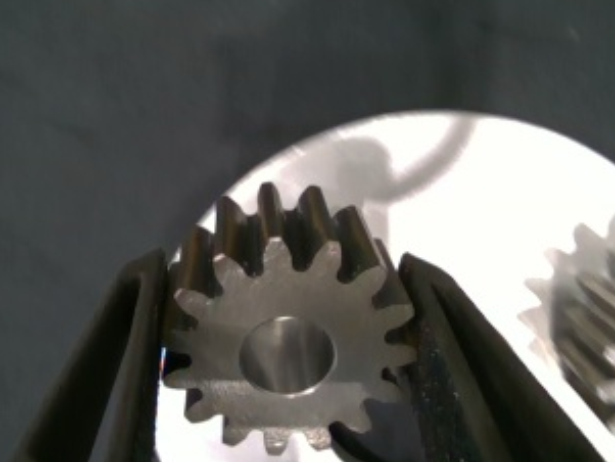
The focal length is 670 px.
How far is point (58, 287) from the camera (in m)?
0.17
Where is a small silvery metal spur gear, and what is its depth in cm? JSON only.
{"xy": [287, 287], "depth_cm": 10.4}
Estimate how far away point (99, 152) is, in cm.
15.7
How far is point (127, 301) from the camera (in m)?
0.11
